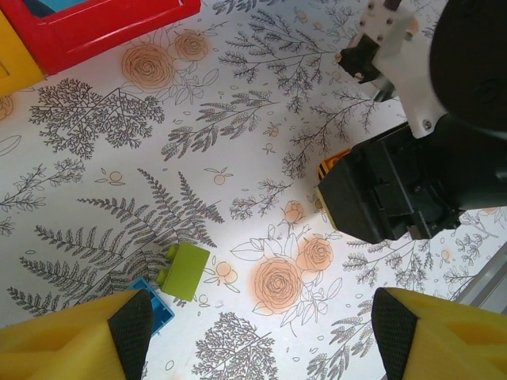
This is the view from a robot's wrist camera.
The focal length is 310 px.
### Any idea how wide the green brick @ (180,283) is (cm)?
1.9

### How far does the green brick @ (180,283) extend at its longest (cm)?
3.1

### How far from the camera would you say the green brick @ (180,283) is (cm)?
18.2

